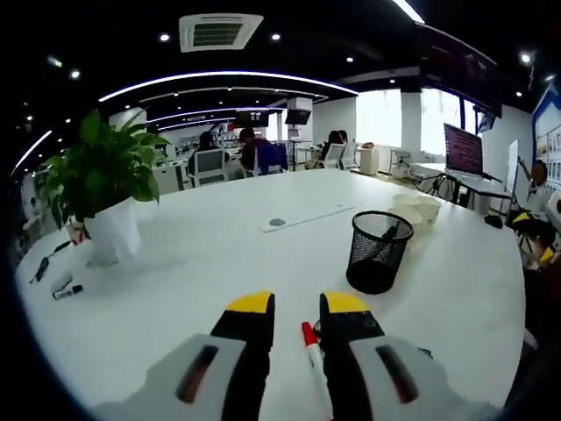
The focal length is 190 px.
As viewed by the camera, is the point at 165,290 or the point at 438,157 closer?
the point at 165,290

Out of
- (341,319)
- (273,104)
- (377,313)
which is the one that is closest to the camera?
(341,319)

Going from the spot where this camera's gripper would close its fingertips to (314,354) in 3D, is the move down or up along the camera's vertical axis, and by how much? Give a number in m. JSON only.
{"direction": "down", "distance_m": 0.094}

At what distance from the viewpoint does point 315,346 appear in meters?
0.16

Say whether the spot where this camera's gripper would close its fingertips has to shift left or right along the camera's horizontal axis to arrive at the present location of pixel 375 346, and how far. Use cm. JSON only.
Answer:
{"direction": "right", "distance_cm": 3.3}

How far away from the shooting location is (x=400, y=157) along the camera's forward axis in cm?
406.8

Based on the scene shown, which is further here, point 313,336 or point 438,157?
point 438,157

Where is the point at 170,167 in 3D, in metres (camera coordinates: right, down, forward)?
(-1.879, -0.691, 2.322)

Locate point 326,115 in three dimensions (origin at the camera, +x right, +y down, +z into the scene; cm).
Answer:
(113.4, -330.0, 556.0)

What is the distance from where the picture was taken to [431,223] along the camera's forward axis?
1.157 ft

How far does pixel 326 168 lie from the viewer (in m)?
1.17

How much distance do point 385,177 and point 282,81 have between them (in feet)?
12.64

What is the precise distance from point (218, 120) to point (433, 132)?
6.16 meters

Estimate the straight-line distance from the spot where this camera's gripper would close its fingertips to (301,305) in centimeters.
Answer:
12.5

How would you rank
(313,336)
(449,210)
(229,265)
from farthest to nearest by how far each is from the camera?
1. (449,210)
2. (229,265)
3. (313,336)

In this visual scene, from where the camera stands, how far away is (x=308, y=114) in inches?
132.63

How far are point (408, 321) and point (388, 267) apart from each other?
0.09 m

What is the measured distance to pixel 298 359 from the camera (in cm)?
15.0

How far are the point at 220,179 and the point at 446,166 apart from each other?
8.448ft

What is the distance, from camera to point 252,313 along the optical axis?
0.299ft

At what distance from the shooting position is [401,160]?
4069mm

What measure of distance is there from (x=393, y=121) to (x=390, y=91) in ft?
2.97

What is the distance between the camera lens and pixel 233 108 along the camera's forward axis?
5.05m

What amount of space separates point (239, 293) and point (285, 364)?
12.7cm

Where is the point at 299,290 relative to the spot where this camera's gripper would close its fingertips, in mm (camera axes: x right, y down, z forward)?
(12, 61, 125)

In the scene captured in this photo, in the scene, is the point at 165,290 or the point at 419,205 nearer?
the point at 165,290

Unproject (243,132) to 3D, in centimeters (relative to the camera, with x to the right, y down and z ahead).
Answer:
(-73.9, -120.4, 249.3)
